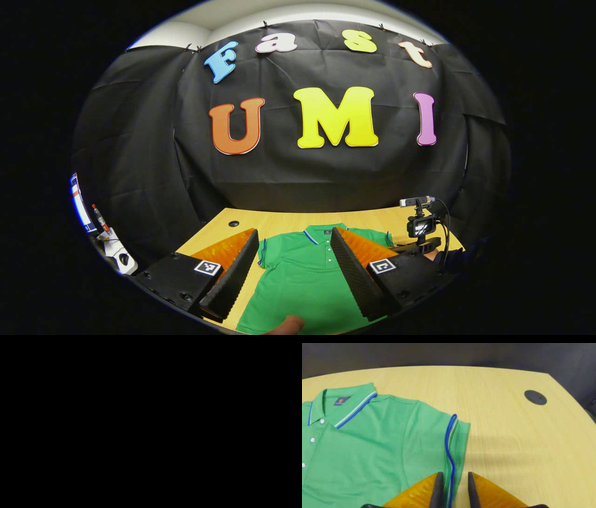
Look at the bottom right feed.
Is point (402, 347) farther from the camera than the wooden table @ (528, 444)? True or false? true
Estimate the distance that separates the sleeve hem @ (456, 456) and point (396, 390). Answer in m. 0.200 m
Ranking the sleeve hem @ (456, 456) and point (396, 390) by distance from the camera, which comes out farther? point (396, 390)
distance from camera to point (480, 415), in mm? 231 mm
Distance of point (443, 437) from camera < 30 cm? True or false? true
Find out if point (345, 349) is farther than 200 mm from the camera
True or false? true
